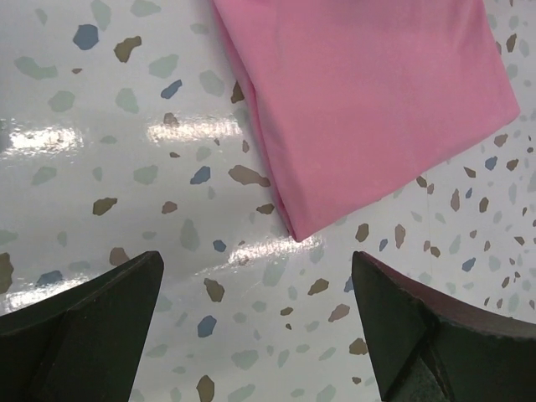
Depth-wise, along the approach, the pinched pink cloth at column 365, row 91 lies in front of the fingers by 147 mm.
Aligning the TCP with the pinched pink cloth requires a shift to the right.
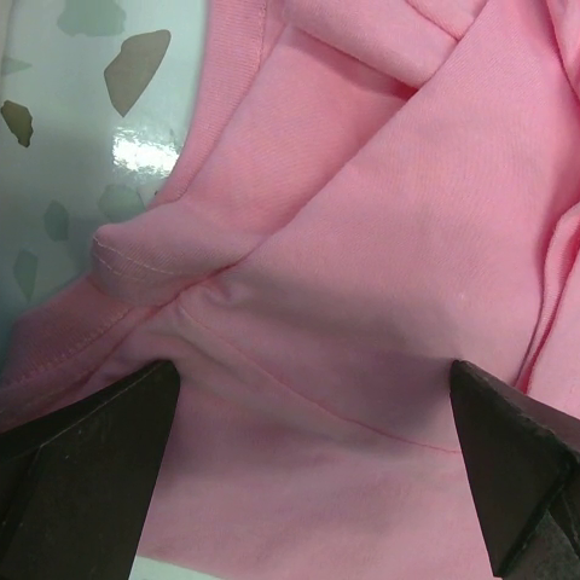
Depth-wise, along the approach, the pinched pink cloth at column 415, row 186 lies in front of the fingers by 40 mm.
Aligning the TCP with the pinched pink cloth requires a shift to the right.
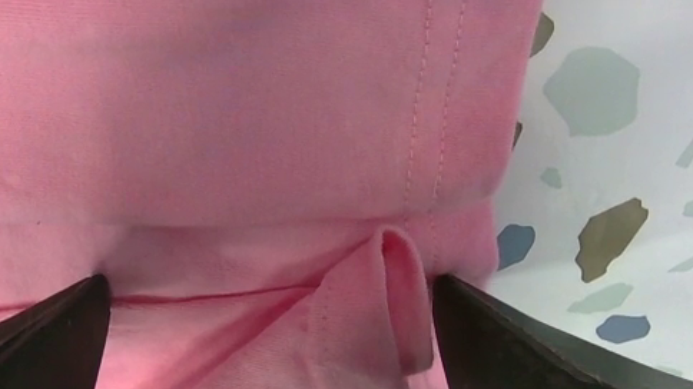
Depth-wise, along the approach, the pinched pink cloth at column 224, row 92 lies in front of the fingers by 15 mm.
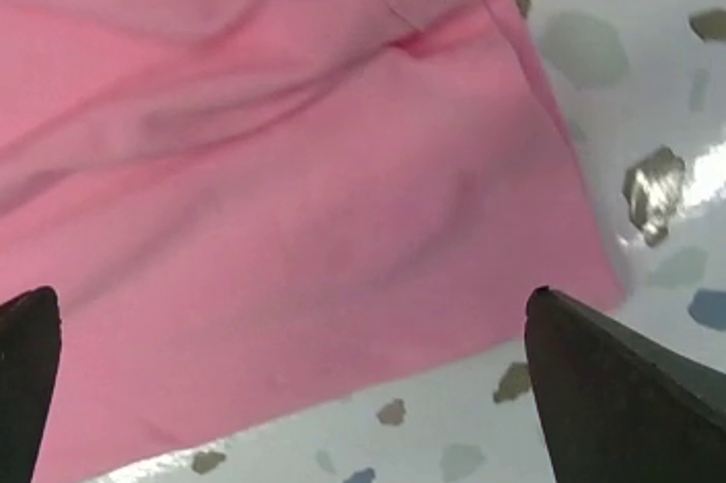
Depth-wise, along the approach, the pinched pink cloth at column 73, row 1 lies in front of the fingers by 125 mm.
